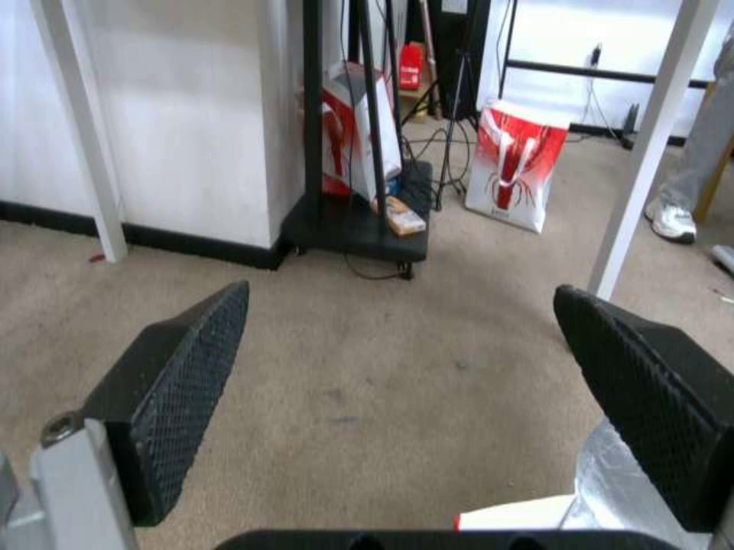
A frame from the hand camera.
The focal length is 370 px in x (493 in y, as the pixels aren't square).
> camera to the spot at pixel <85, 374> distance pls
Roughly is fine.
72 centimetres
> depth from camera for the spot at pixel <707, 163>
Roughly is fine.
133 centimetres
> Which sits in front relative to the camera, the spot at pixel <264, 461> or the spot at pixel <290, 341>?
the spot at pixel <264, 461>
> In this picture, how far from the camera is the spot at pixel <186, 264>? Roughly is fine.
102 centimetres
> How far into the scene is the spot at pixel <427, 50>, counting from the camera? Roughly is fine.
252 centimetres
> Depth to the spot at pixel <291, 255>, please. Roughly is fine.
110 centimetres
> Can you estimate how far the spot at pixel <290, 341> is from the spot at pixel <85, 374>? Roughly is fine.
40 centimetres
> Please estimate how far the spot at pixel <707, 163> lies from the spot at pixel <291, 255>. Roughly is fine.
150 centimetres
